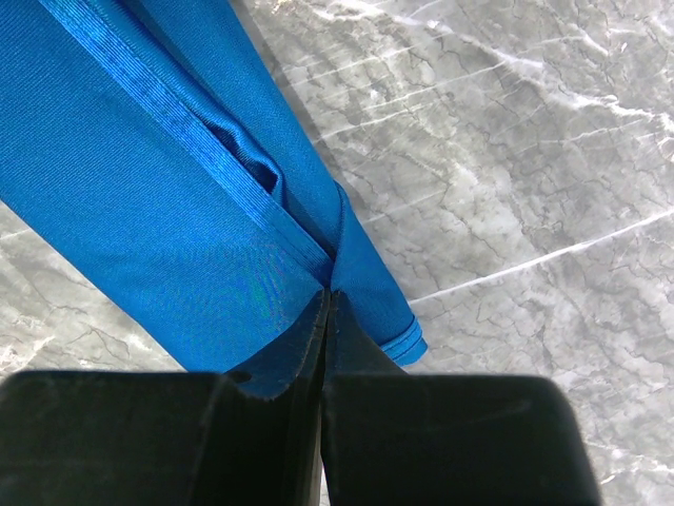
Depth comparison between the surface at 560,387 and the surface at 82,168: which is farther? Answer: The surface at 560,387.
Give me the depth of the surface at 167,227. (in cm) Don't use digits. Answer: Thirteen centimetres.
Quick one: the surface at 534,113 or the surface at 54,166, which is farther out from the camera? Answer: The surface at 534,113.
